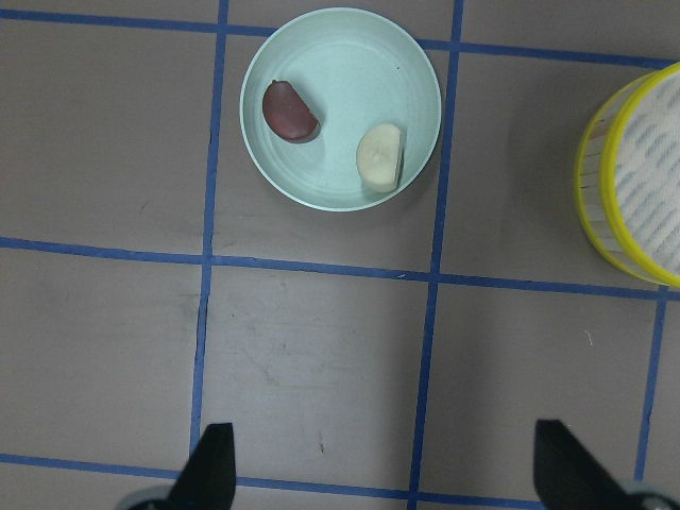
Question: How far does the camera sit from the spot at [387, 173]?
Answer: 47.3 cm from the camera.

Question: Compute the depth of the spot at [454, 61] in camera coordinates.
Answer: Roughly 50.8 cm from the viewpoint.

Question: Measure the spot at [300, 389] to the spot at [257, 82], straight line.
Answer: My estimate is 32.3 cm.

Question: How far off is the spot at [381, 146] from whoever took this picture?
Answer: Around 47.5 cm.

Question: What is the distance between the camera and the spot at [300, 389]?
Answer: I'd say 52.6 cm.

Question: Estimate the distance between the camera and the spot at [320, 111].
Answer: Depth: 51.2 cm.

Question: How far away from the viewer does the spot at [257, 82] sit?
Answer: It's 49.8 cm away.

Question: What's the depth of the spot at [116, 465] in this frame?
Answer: The depth is 53.4 cm.

